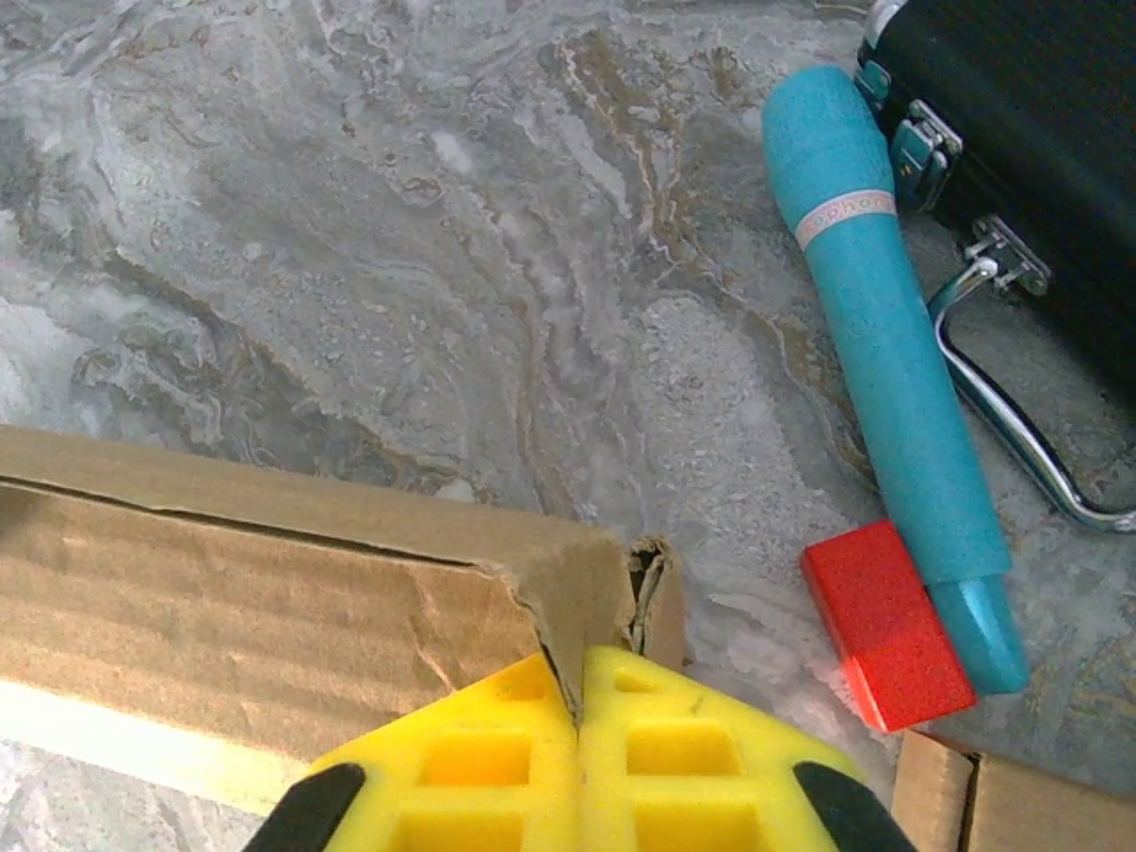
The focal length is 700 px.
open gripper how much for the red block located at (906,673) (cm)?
The width across the red block located at (906,673) works out to 3.2 centimetres.

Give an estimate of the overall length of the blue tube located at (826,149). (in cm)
The true length of the blue tube located at (826,149), not its pixel size, is 23.2 centimetres.

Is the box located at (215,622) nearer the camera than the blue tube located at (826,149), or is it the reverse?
Checking the box located at (215,622) against the blue tube located at (826,149), the one with less depth is the box.

